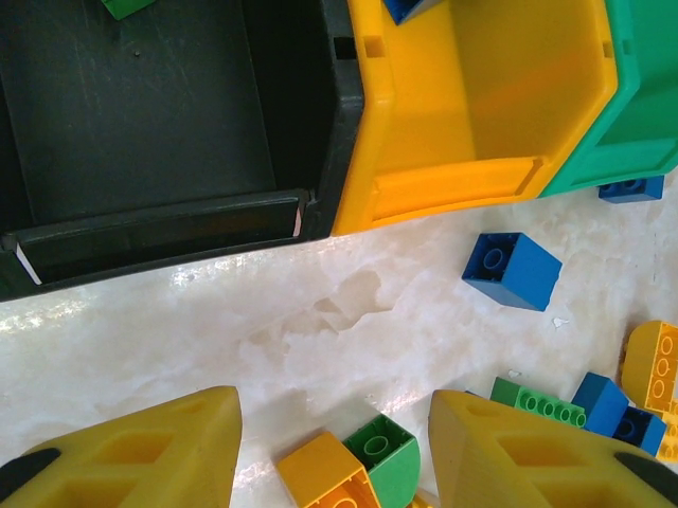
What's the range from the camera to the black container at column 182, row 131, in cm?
18.0 cm
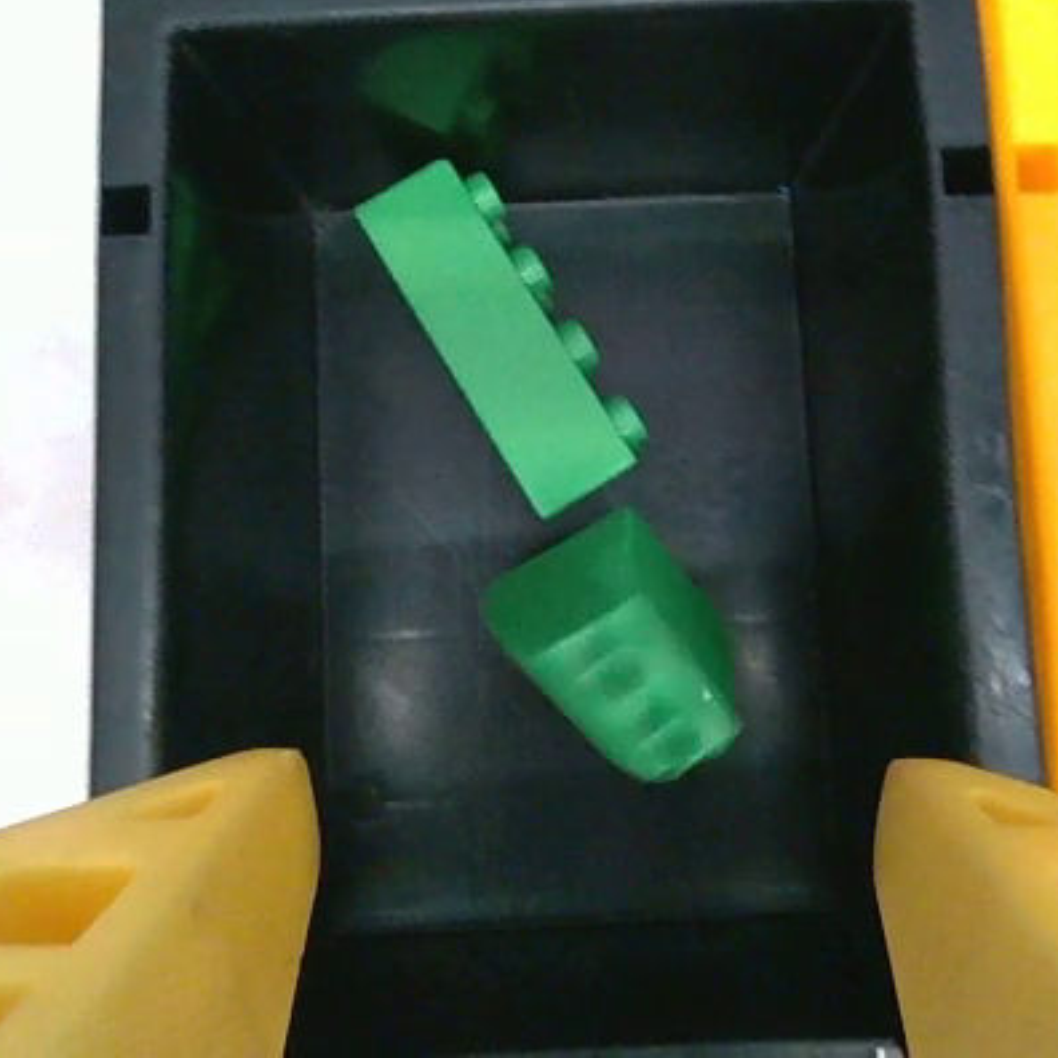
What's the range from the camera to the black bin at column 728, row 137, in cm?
18.6 cm
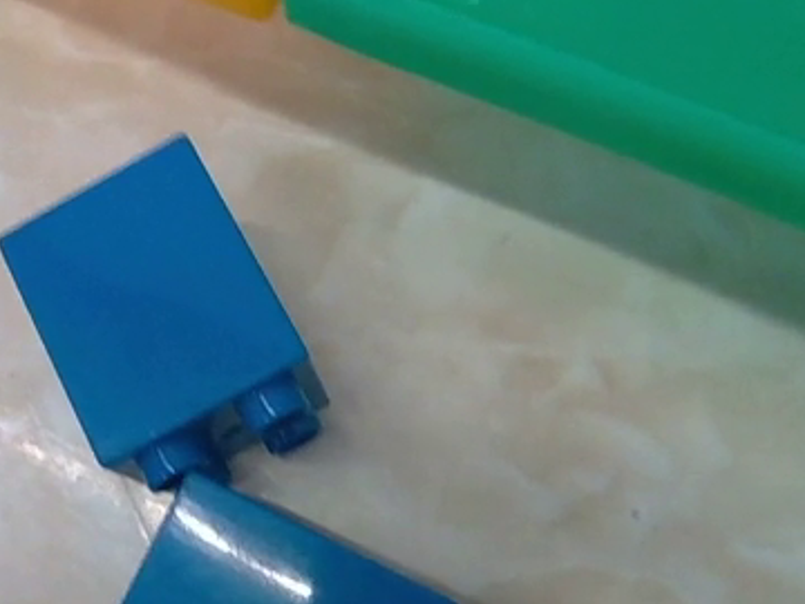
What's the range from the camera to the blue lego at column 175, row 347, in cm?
11.9 cm
